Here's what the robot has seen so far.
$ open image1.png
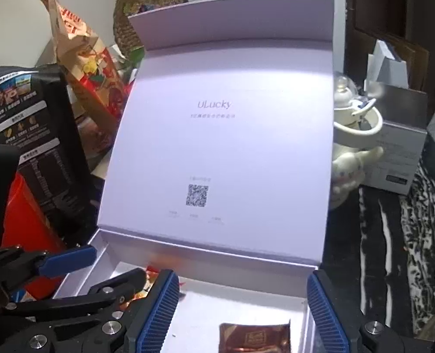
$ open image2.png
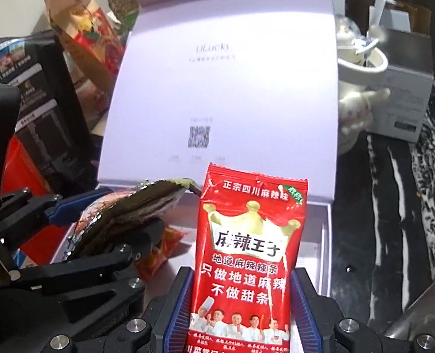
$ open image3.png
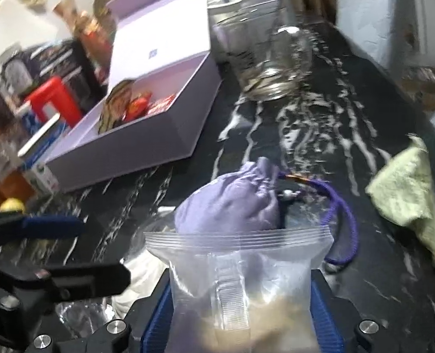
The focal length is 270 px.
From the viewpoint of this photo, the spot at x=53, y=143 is 39.6 centimeters away.
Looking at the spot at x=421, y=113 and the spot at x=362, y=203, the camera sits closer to the spot at x=362, y=203.
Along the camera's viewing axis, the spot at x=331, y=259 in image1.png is 25.9 centimeters out.
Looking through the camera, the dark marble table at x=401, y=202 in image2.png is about 23.8 centimeters away.
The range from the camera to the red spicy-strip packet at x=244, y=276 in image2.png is 11.5 centimeters.
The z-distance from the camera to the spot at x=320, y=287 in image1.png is 9.4 centimeters.
